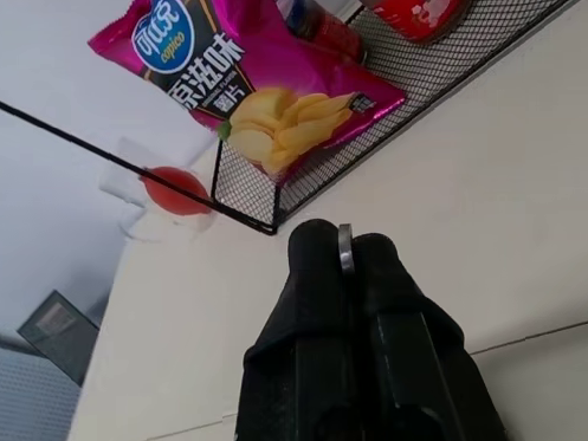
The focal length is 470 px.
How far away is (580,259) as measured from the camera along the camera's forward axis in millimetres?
184

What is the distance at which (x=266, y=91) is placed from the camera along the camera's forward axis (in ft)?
0.987

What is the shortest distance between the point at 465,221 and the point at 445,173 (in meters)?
0.038

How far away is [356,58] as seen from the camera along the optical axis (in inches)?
14.73

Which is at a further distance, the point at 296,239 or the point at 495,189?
the point at 495,189

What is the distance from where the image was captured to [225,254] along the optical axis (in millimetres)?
461

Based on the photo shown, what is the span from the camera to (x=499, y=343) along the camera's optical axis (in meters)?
0.196

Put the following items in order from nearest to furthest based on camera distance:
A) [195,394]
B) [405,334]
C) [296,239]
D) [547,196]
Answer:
[405,334] → [296,239] → [547,196] → [195,394]

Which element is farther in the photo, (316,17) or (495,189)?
(316,17)

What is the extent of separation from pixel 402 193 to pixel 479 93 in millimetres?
72

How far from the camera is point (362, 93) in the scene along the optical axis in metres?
0.314

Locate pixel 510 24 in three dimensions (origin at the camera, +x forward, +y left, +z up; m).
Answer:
(0.264, -0.123, 0.112)

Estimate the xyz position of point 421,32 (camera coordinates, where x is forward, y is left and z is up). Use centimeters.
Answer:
(30.8, -8.4, 12.4)

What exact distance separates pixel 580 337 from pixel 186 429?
0.317 metres

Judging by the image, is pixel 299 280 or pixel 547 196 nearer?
pixel 299 280

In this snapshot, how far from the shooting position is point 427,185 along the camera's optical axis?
0.273 metres

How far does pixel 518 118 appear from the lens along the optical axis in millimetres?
237

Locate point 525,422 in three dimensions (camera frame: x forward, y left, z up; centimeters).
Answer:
(17.5, -8.8, -7.7)

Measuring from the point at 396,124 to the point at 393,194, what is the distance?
5.0cm

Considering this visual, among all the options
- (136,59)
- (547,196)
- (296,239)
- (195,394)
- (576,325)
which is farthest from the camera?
(195,394)

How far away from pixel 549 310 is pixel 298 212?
22.3 centimetres

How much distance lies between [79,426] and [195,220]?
13.11 inches

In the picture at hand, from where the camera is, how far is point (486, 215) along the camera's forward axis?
0.229 metres
